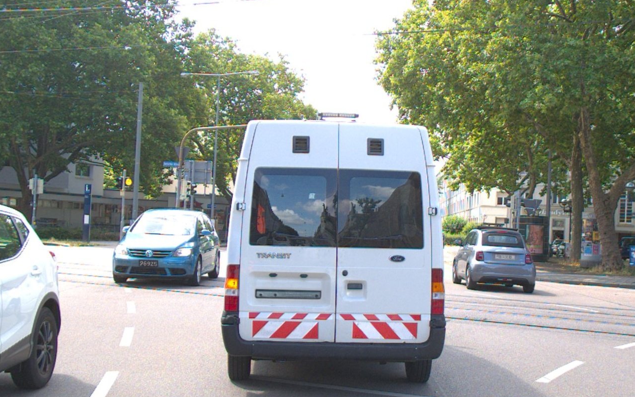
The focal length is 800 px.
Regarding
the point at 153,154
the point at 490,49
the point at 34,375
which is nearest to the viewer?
the point at 34,375

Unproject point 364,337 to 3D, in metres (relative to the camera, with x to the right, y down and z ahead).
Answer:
(0.40, 1.12, 6.73)

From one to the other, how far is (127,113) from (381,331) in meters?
46.4

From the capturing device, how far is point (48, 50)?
1884 inches

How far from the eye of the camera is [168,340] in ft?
31.9

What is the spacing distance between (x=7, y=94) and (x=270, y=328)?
45.3m

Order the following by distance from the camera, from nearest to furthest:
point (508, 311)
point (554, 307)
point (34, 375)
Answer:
point (34, 375)
point (508, 311)
point (554, 307)

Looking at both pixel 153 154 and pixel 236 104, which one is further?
pixel 236 104

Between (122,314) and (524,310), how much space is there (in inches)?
274

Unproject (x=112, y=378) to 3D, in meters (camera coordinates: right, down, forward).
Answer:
(-1.88, 1.58, 7.47)

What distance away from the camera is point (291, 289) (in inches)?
266

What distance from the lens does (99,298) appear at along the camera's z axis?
46.2ft

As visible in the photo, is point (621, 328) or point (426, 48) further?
point (426, 48)

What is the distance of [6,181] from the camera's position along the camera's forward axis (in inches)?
2815

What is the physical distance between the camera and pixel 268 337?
21.9 feet

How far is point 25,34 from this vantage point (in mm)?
47421

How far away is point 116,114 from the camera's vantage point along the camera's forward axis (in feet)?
165

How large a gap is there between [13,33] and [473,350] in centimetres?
4323

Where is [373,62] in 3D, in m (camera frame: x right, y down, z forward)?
(2.55, -5.89, 36.64)

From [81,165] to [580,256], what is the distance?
45448mm

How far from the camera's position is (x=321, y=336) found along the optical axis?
668cm

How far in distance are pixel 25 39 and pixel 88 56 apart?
357cm

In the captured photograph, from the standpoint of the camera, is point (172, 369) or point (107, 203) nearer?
point (172, 369)
